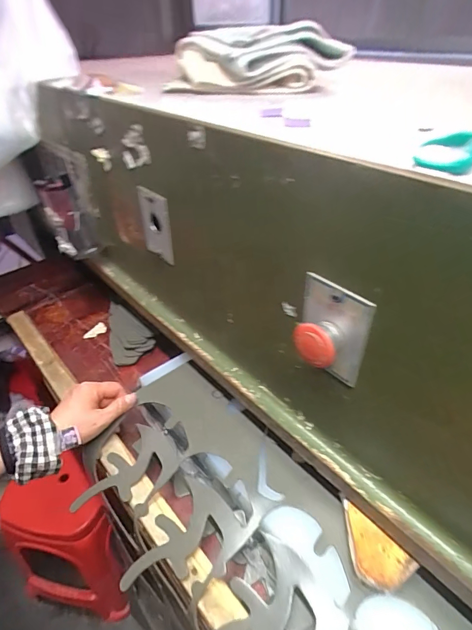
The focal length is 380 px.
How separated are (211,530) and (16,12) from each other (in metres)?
0.737

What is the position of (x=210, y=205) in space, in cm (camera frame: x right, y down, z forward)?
(-2.6, -11.0, 38.1)

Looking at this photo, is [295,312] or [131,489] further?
[131,489]

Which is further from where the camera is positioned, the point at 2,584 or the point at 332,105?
the point at 2,584

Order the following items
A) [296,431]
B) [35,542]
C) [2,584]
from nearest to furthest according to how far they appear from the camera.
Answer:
[296,431] < [35,542] < [2,584]

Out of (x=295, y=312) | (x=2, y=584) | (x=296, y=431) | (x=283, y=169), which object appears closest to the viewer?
(x=283, y=169)

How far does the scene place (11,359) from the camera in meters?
1.249

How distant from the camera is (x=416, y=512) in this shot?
33.3cm

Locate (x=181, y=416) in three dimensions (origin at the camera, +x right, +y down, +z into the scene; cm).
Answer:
(-7.1, 13.2, 49.0)

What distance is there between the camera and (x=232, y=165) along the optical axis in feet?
1.063

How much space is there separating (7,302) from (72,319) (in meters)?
0.169

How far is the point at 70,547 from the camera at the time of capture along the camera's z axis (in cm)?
89.5

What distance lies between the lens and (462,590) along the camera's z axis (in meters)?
0.301

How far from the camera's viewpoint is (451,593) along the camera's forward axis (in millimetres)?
309

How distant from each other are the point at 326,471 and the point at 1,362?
1.211m

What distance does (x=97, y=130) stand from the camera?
0.493m

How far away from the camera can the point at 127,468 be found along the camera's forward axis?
45.5cm

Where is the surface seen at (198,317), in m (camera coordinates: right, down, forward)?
(-0.052, 0.003, 0.528)

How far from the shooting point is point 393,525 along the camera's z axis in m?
0.335

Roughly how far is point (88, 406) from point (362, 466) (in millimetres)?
322

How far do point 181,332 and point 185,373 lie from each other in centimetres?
6.0

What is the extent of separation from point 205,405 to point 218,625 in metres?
0.230

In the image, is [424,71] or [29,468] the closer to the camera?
[29,468]
